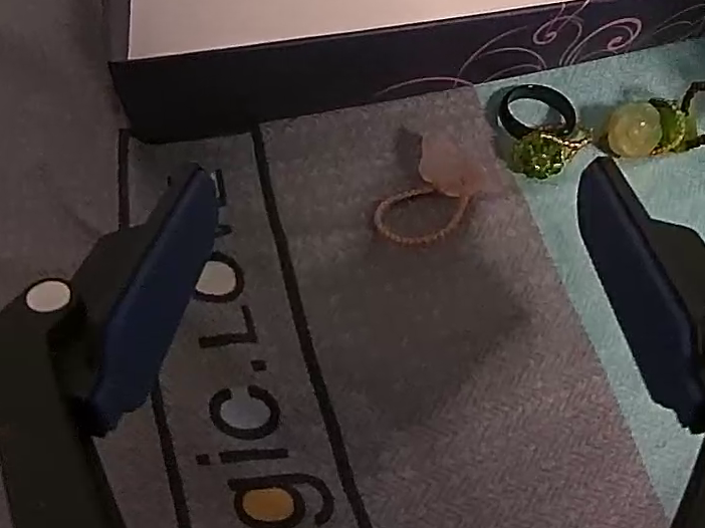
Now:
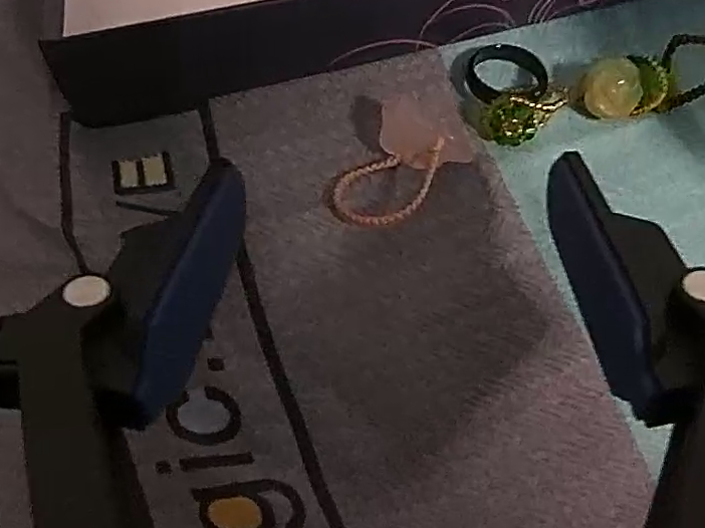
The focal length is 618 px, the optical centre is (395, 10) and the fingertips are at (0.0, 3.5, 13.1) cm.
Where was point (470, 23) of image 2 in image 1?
[505, 64]
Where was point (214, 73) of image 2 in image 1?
[267, 101]
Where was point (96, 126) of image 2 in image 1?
[154, 143]
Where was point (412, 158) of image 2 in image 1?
[447, 187]
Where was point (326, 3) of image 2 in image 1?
[373, 41]
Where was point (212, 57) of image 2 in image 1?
[265, 86]
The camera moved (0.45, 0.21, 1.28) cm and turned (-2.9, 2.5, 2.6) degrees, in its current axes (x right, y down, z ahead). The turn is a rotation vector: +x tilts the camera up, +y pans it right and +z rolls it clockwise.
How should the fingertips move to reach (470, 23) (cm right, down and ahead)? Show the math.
Match in image 1: (505, 64)
Lens distortion: small
Without the rotation = (505, 64) rotated by (2.9, -2.5, -2.6) degrees = (479, 28)
Shift in x = 479 − 470 = 9 px, too small to triangulate
Depth ≈ 16.2 cm
Right of the camera = (x − centre x) × depth / focal length = (470 − 395) × 16.2 / 618 = 2.0 cm
Down from the camera = (y − centre y) × depth / focal length = (23 − 10) × 16.2 / 618 = 0.3 cm
Offset = (right, down, depth) − fingertips = (2.0, 0.3, 16.2) − (0.0, 3.5, 13.1) = (2.0, -3.2, 3.1) cm
Would closing now pinch that exact spot? no
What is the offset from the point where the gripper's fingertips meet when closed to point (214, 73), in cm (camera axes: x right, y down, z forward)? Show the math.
Match in image 1: (267, 101)
Lens distortion: too large to triangulate
Depth ≈ 14.0 cm
Right of the camera = (x − centre x) × depth / focal length = (214 − 395) × 14.0 / 618 = -4.1 cm
Down from the camera = (y − centre y) × depth / focal length = (73 − 10) × 14.0 / 618 = 1.4 cm
Offset = (right, down, depth) − fingertips = (-4.1, 1.4, 14.0) − (0.0, 3.5, 13.1) = (-4.1, -2.1, 0.9) cm
Would closing now pinch that exact spot? maybe
